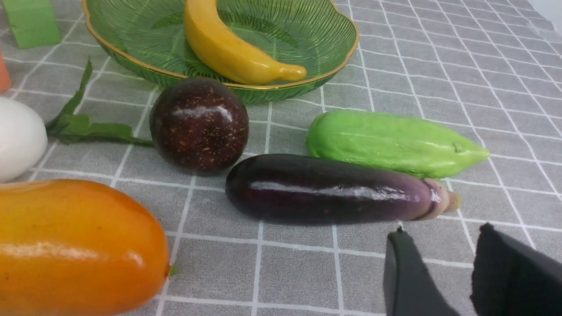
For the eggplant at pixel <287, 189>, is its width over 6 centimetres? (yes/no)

no

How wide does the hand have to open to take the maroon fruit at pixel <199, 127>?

6.1 centimetres

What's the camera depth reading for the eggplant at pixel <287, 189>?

23.7 centimetres

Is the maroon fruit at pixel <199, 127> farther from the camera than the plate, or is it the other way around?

the plate

